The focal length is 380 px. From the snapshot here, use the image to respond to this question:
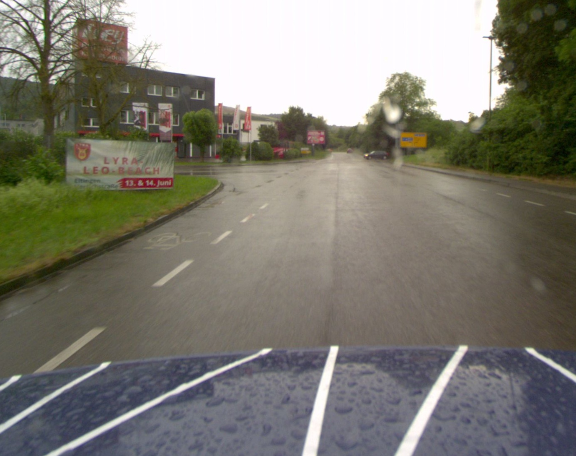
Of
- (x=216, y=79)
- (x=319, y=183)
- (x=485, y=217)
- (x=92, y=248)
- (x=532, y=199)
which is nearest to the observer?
(x=92, y=248)

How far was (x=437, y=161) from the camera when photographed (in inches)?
1315

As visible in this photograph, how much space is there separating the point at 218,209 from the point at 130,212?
235 centimetres

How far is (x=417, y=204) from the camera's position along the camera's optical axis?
35.6ft

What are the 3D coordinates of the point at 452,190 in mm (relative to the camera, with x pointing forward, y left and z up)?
(14397, -6549, 1446)

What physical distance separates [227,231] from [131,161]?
7.58m

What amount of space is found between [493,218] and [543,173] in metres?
10.7

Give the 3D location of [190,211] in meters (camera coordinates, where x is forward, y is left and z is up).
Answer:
(11.43, 2.68, 0.53)

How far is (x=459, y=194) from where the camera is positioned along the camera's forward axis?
42.9 ft

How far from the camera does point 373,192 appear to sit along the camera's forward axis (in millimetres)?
14394

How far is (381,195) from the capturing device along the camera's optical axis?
1325cm

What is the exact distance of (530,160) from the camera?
17.0 m

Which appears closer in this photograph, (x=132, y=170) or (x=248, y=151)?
(x=132, y=170)

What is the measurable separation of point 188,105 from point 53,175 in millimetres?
46954

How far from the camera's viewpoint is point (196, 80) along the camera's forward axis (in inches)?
2168

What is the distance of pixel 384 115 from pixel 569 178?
55.1 m

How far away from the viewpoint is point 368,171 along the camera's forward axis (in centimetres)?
2717

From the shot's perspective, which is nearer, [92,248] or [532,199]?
[92,248]

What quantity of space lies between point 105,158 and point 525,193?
48.5 ft

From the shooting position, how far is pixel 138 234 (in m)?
8.09

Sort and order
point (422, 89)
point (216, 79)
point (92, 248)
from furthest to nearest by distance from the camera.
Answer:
point (422, 89), point (216, 79), point (92, 248)

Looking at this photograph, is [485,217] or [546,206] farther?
[546,206]

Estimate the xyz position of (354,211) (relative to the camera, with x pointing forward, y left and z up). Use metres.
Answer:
(10.46, -1.88, 0.47)
